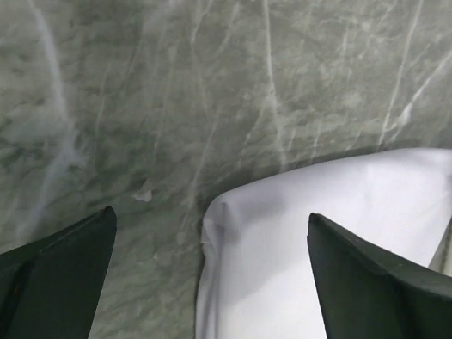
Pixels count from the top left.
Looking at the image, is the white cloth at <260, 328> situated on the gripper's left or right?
Right.
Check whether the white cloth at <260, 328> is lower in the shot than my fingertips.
Yes.
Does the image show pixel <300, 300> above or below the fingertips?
Below.
